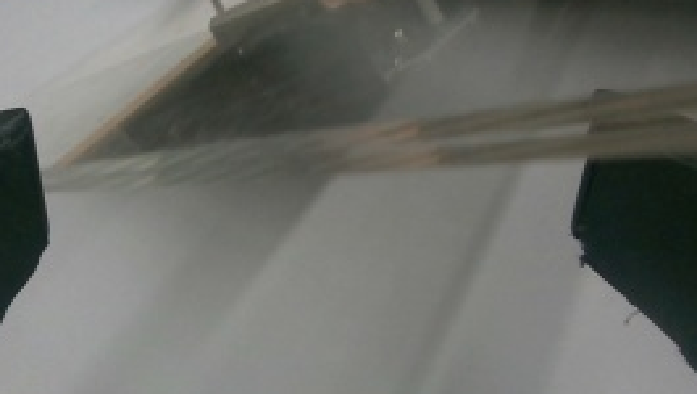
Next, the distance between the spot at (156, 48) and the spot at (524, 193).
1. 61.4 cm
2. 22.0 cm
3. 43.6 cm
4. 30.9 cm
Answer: 2
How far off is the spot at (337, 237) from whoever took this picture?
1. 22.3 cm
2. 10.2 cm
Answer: 1
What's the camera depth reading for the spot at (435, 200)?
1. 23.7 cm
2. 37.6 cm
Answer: 1
